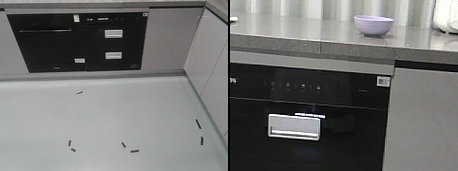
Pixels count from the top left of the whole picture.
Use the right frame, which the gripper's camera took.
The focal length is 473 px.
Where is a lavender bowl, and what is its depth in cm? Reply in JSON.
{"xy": [372, 26], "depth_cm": 152.6}
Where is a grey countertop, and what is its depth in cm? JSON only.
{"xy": [295, 40], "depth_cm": 139.6}
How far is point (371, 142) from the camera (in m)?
1.517
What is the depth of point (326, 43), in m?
1.398
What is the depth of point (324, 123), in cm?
149.7
